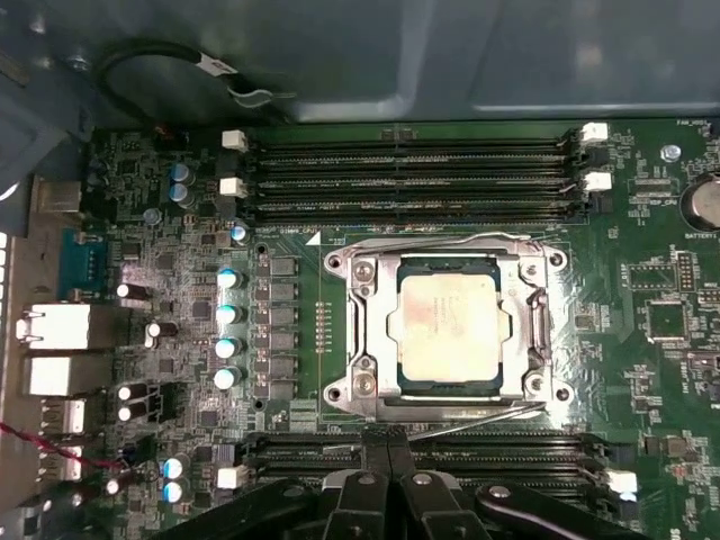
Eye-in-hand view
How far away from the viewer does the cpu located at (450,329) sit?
18 cm.

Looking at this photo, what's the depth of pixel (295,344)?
19 cm.

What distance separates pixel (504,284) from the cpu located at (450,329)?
3 cm.

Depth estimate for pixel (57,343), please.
16 cm.

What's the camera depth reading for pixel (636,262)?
19 cm.

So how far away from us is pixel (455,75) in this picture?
17 cm.

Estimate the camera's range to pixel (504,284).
18 cm.

